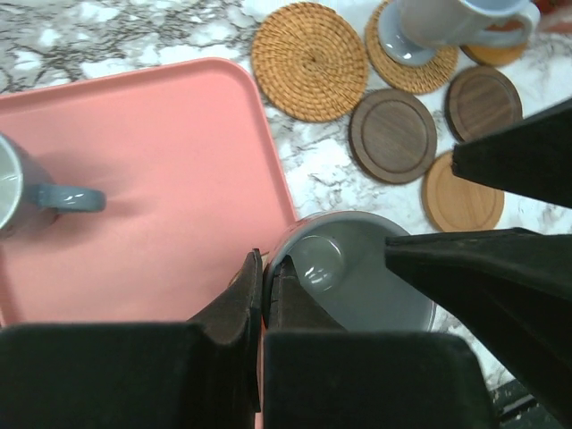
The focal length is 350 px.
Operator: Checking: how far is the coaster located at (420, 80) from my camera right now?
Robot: 33.1 centimeters
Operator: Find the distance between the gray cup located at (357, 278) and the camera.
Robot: 16.8 centimeters
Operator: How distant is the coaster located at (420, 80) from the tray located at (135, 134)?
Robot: 26.1 centimeters
